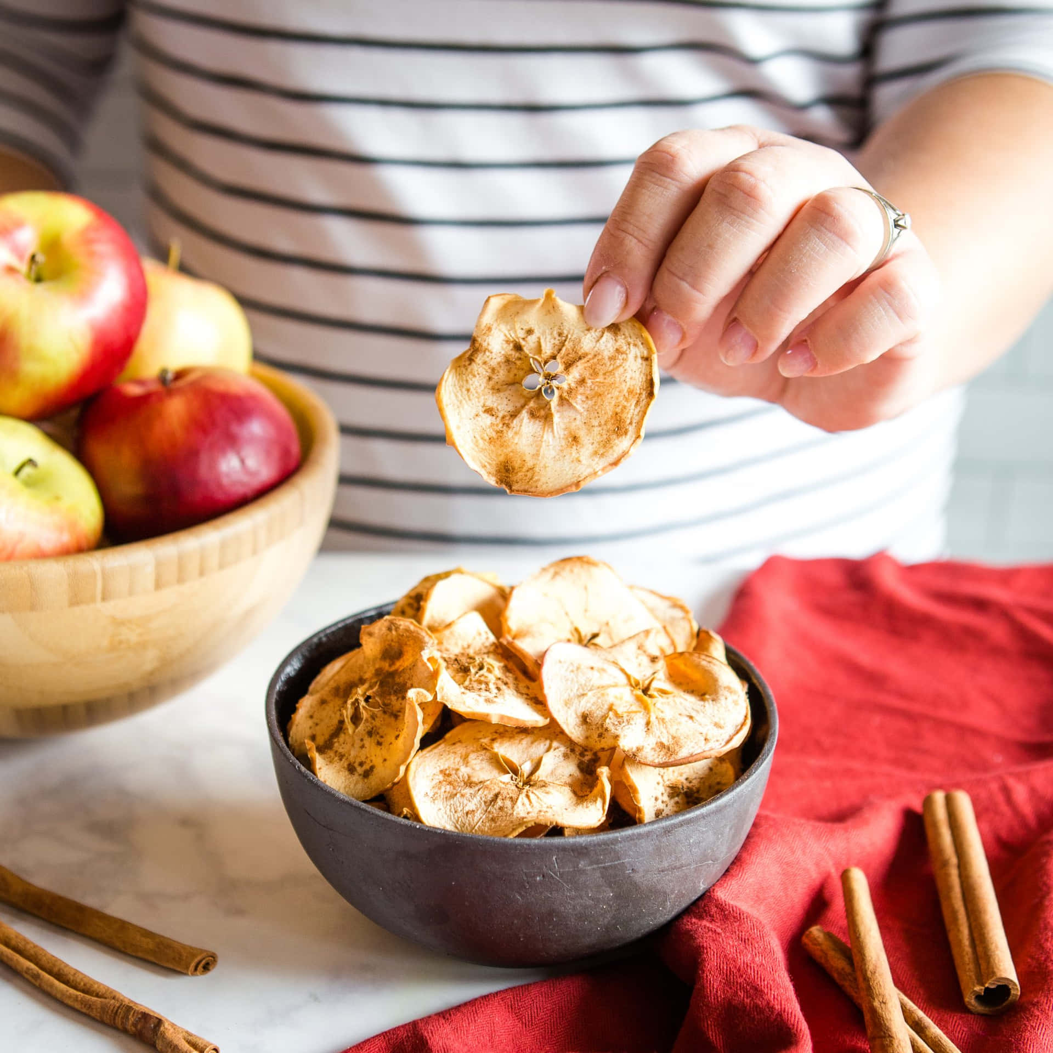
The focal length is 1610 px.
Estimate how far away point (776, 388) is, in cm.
59.7
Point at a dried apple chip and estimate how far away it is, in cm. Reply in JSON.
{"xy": [547, 394], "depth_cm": 48.5}
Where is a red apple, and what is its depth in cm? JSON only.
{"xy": [184, 448], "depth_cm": 54.4}
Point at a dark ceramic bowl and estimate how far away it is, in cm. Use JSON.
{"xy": [511, 871], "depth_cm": 42.0}
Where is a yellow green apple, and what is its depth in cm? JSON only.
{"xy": [187, 324], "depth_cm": 61.5}
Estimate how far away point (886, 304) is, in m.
0.484
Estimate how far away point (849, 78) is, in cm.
75.5
